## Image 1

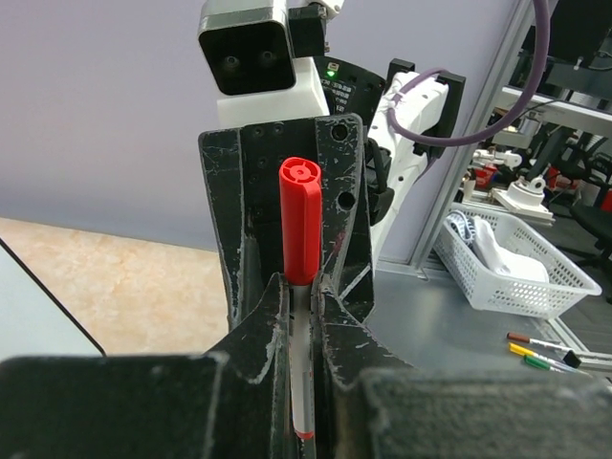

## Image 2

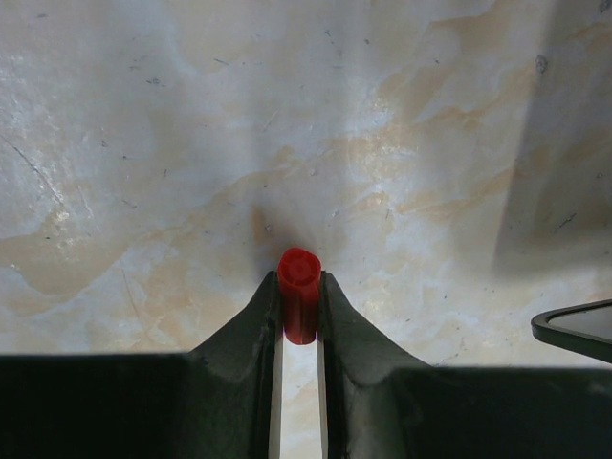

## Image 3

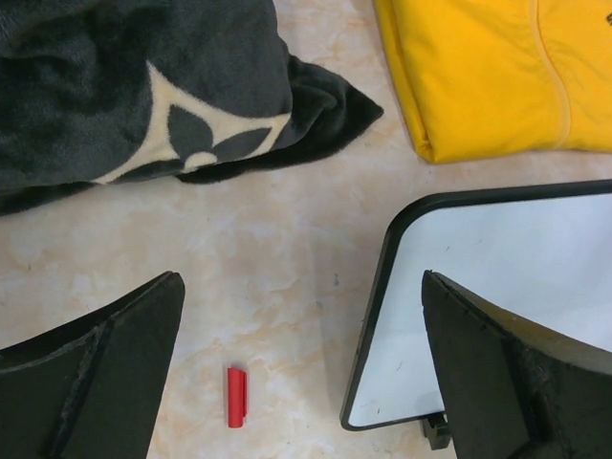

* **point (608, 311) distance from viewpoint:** 259 mm.
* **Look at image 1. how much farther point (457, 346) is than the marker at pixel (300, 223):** 598 mm.
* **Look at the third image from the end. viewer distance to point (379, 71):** 724 mm.
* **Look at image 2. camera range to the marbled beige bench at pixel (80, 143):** 115 mm.
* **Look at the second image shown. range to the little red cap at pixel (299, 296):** 124 mm.
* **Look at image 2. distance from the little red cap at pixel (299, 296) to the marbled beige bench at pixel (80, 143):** 77 mm.
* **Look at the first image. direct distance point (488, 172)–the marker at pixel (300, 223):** 1554 mm.
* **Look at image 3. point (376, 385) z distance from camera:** 260 mm.
